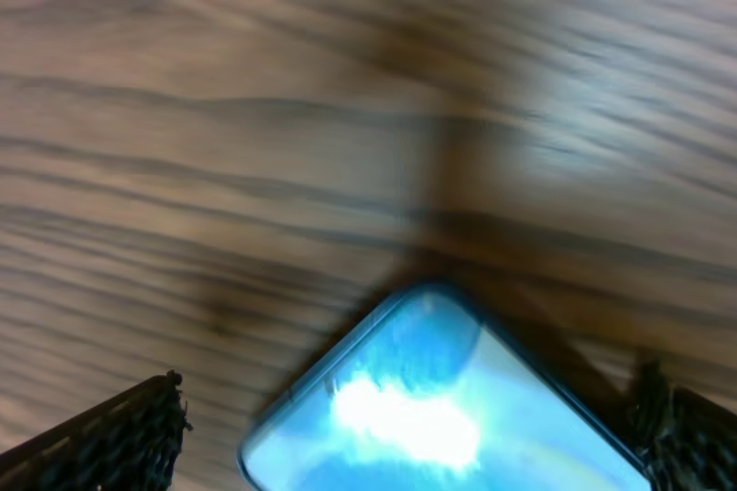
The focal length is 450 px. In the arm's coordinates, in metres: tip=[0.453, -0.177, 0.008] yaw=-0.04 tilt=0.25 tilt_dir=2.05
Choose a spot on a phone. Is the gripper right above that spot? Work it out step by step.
Phone: pixel (422, 411)
Going straight down, the gripper lands at: (392, 389)
Gap right in the picture ≈ 0.007 m
Gap up in the picture ≈ -0.005 m
Picture right, in the arm's axes = (cos(yaw), sin(yaw)) = (cos(-0.04), sin(-0.04)) = (0.999, -0.040)
Picture up, in the arm's axes = (-sin(yaw), cos(yaw)) = (0.040, 0.999)
Move = gap right × picture right + gap up × picture up = 0.007 × (0.999, -0.040) + (-0.005) × (0.040, 0.999) = (0.007, -0.005) m
New position = tip + move = (0.453, -0.177) + (0.007, -0.005) = (0.460, -0.182) m
Length of the move = √(0.007² + (-0.005)²) = 0.009 m
Lined up (within 0.02 m)? 0.009 < 0.02, so yes
